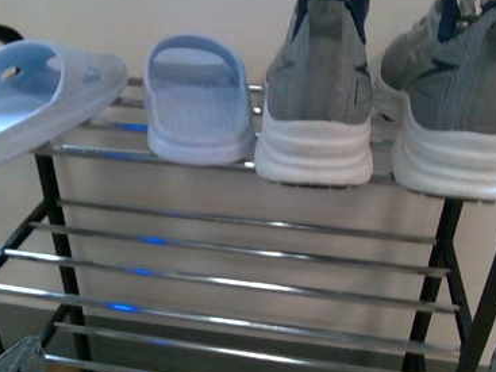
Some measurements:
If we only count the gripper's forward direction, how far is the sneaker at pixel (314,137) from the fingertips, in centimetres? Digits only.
23.6

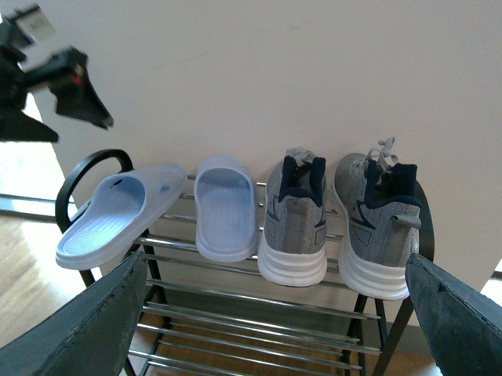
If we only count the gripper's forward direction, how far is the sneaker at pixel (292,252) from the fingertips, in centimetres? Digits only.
17.5

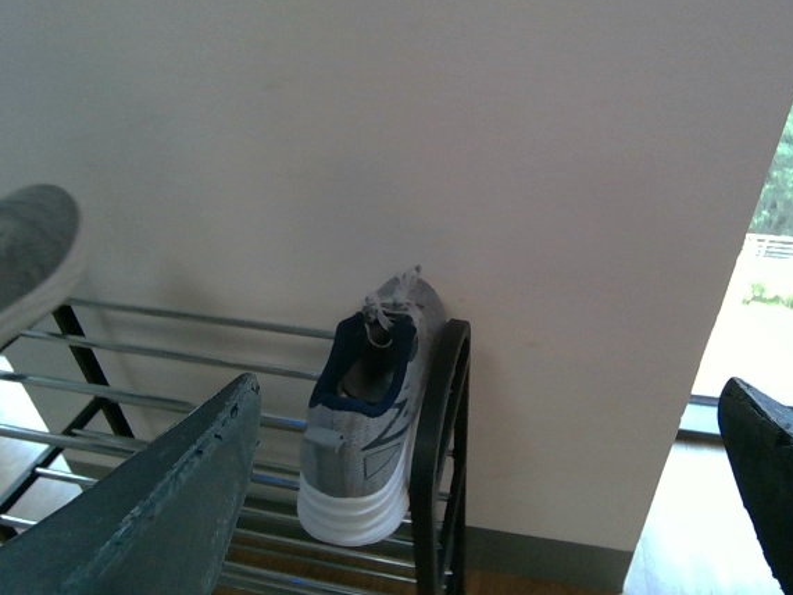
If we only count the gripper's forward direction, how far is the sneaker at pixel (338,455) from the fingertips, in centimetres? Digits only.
17.1

